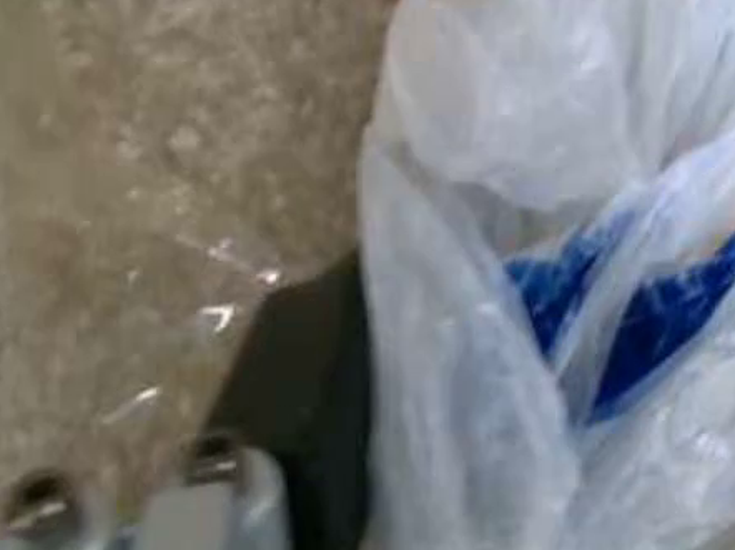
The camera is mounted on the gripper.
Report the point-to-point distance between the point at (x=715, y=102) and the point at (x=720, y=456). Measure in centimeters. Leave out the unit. 3.6
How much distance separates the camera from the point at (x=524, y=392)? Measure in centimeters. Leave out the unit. 10.4
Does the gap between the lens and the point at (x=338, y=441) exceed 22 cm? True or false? false
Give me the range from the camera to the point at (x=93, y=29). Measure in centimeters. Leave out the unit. 16.0
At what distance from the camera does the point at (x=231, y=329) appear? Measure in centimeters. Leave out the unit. 14.6
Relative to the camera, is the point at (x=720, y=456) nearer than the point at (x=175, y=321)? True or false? true
